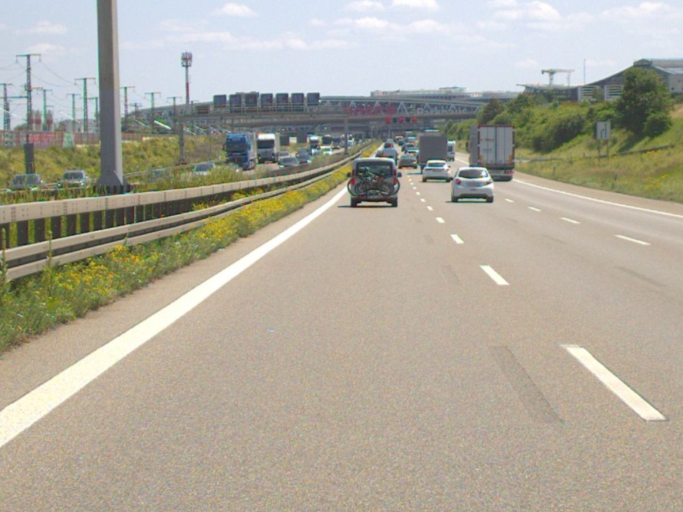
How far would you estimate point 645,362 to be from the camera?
1995 cm

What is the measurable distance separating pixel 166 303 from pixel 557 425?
1311cm

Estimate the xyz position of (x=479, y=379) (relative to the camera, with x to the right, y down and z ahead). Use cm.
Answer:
(102, 91, 1827)

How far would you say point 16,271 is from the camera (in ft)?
77.2

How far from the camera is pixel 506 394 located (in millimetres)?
17079

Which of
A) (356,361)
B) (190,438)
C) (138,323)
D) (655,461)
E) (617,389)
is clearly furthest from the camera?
(138,323)

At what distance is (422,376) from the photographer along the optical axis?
60.8 feet

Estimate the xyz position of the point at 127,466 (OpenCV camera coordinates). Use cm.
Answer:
(-111, 109, 1291)

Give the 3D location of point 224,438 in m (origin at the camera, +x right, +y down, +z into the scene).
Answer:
(-0.67, 1.04, 14.20)

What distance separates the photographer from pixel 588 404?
16467 mm

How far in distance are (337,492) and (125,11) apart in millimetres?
36396

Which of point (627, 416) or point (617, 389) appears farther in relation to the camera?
point (617, 389)

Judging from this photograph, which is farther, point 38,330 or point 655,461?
point 38,330

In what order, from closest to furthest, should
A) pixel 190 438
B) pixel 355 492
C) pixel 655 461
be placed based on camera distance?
pixel 355 492, pixel 655 461, pixel 190 438

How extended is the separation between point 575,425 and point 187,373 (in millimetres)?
4422

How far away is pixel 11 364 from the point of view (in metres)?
19.2

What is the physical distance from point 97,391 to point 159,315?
9049 millimetres

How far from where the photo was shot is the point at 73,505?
11.4 meters

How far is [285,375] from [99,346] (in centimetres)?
306

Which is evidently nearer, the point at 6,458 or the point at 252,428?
the point at 6,458

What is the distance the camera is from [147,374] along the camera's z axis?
18598 millimetres

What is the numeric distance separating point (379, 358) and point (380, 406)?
4.12m

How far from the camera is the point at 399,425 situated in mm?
15050
